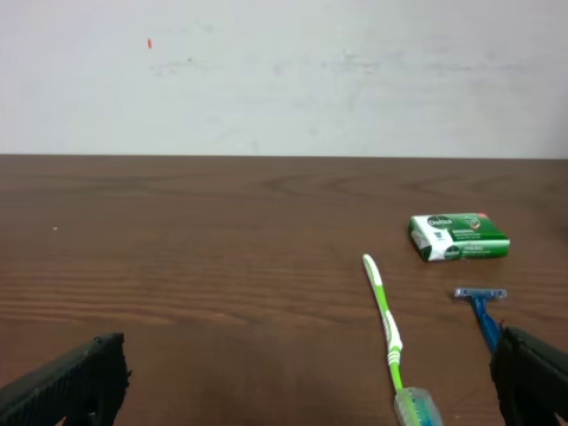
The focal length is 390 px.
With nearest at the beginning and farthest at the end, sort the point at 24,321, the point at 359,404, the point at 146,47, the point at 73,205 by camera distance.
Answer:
the point at 359,404 < the point at 24,321 < the point at 73,205 < the point at 146,47

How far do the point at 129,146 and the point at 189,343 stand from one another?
1.354ft

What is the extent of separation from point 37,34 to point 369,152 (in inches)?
19.61

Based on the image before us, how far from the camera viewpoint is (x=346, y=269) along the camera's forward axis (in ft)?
1.240

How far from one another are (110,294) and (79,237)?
112 mm

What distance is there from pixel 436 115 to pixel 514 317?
13.85 inches

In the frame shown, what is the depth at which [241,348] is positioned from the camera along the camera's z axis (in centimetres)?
29.8

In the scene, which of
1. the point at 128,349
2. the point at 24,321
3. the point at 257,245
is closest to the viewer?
the point at 128,349

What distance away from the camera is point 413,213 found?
468 millimetres

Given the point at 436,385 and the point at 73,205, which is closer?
the point at 436,385

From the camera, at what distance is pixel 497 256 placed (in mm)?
390

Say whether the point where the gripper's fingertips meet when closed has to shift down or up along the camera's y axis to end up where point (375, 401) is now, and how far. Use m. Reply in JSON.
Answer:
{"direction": "down", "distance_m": 0.095}

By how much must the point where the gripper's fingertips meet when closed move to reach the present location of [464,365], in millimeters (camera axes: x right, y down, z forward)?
(132, 81, 186)

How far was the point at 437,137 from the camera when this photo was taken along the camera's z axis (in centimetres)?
59.4

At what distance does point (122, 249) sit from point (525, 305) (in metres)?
0.397

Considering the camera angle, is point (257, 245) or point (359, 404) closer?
point (359, 404)

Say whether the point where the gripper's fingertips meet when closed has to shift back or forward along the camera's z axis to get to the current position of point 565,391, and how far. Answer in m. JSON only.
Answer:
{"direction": "back", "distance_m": 0.031}

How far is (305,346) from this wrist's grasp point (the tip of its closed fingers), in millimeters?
216

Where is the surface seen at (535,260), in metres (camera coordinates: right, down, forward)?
(0.262, 0.050, 0.385)

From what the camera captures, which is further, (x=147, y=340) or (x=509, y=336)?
(x=147, y=340)

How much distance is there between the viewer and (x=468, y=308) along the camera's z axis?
0.330 m

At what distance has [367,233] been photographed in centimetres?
43.1

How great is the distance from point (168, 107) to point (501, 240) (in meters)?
0.477

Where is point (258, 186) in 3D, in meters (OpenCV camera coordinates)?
(-0.034, -0.036, 0.530)

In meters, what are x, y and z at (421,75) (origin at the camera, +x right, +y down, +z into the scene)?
(0.199, -0.198, 0.543)

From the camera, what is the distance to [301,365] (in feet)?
0.932

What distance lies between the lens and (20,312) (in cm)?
33.3
